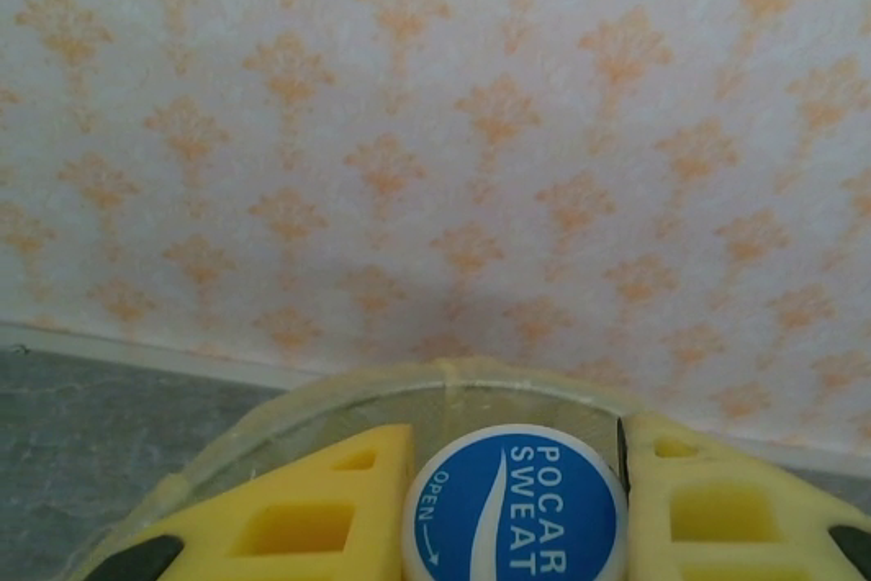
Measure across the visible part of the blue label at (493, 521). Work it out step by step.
True size ≈ 2.3 cm
Edge pixels: (415, 521), (616, 521)
Size in the image = 616 - 415 = 201 px
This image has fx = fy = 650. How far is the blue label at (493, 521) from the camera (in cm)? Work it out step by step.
Depth = focal length × true size / size in the image = 650 × 2.3 / 201 = 7.4 cm
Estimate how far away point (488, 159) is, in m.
0.464
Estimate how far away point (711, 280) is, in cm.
52.7
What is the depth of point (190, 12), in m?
0.405
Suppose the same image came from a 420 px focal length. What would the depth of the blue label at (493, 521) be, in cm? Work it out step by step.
Depth = focal length × true size / size in the image = 420 × 2.3 / 201 = 4.8 cm
